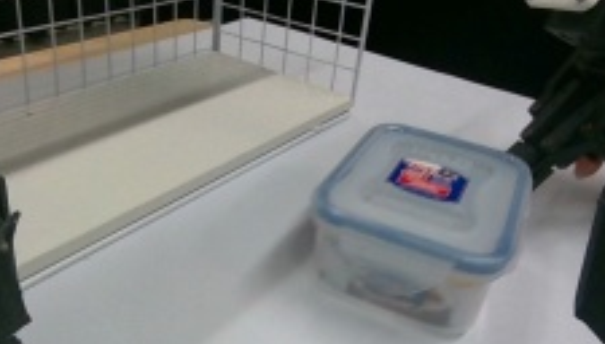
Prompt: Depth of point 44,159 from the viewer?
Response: 34.6 cm.

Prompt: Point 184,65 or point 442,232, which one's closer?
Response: Point 442,232.

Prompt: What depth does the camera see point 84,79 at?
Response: 45.4 cm.

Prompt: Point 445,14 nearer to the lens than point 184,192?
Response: No.

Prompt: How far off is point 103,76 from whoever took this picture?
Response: 47.5 cm.

